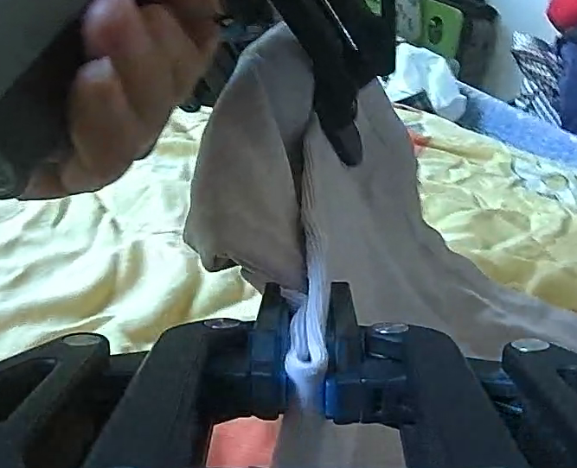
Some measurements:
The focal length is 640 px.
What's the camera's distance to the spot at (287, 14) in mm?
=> 203 mm
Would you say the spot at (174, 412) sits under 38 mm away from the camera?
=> no
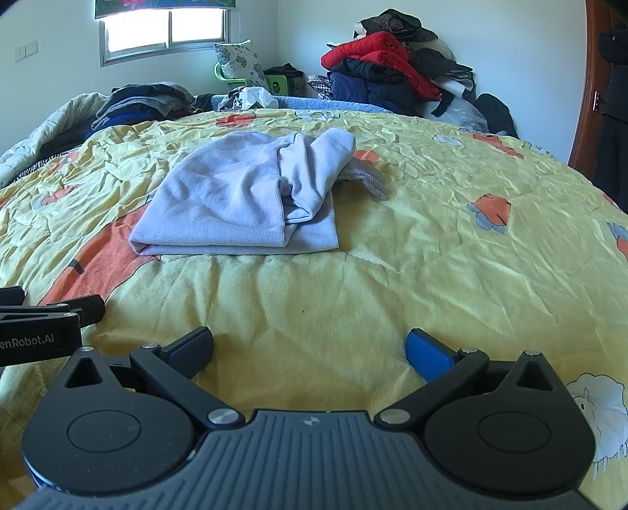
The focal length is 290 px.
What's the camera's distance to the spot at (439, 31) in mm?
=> 1379 mm
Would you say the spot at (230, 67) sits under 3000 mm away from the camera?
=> yes
